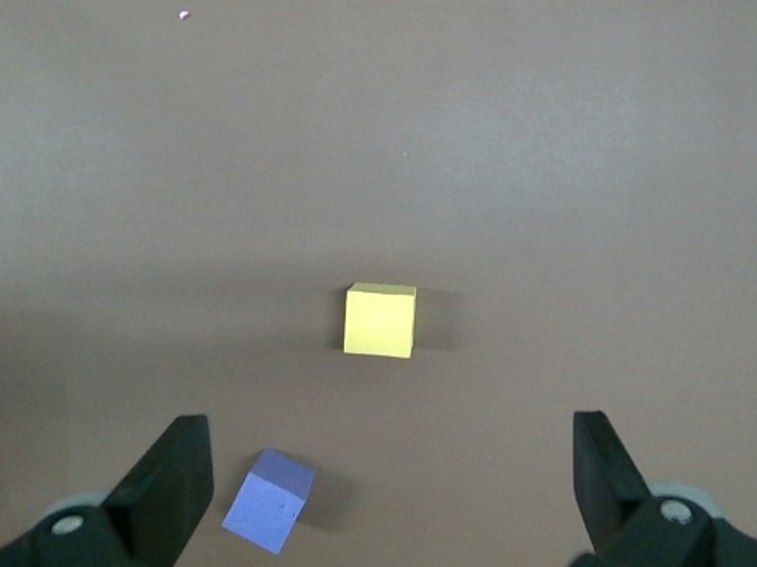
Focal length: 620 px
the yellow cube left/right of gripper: Left.
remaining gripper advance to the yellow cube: 16.1 inches.
